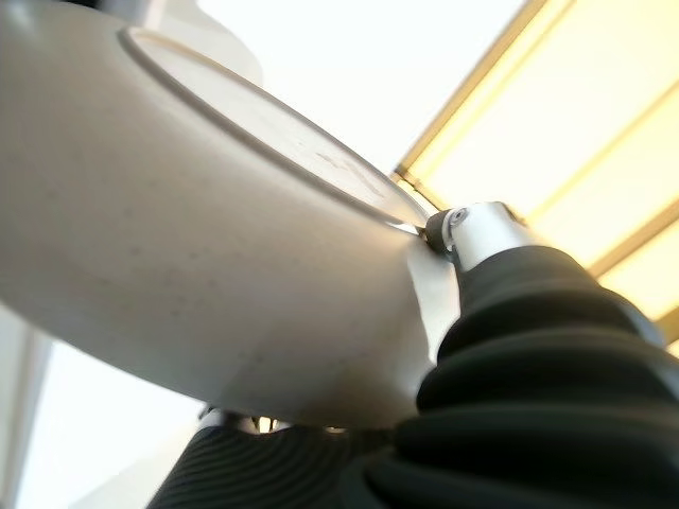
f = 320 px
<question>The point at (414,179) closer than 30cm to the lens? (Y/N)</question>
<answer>N</answer>
